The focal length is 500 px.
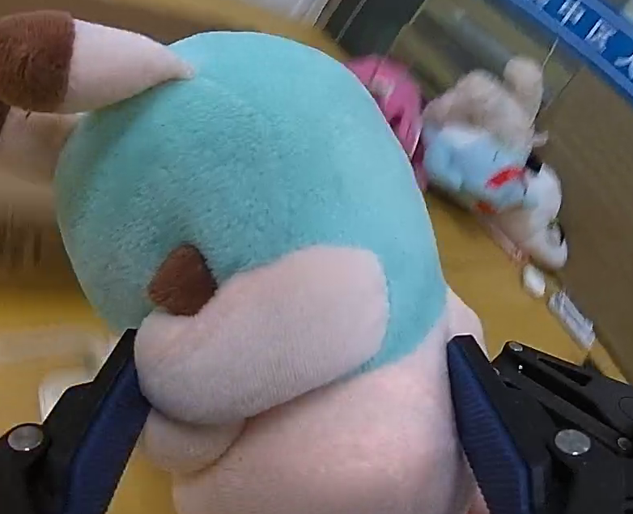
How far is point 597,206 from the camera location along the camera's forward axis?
0.76 metres

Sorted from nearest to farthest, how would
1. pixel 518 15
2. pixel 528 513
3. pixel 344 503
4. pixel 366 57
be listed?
pixel 528 513 < pixel 344 503 < pixel 518 15 < pixel 366 57

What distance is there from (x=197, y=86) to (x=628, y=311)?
2.789 feet

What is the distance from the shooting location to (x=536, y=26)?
808mm

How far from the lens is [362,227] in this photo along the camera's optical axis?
106 millimetres

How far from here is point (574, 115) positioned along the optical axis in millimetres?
780

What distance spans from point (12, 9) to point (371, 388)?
0.53 m

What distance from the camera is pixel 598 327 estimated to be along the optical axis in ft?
2.51

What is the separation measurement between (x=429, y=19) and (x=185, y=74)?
104.7 centimetres

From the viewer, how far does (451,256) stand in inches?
26.20

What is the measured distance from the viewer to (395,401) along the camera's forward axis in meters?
0.11

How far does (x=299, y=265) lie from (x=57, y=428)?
0.06 metres

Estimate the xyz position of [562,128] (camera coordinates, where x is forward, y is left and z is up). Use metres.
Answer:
(0.800, -0.447, 0.221)

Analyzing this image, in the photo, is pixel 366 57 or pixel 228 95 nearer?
pixel 228 95

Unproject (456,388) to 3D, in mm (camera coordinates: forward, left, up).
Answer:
(111, -33, -31)

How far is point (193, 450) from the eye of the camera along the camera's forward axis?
10.9 centimetres

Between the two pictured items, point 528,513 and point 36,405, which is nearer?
point 528,513

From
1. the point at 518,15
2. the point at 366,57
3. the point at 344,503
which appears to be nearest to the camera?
the point at 344,503

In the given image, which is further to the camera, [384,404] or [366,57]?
[366,57]

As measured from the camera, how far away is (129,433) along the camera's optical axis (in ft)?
0.32

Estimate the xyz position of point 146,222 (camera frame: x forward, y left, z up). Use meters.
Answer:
(0.104, 0.037, 0.007)

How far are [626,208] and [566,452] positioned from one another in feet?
2.67

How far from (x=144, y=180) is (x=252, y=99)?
29mm
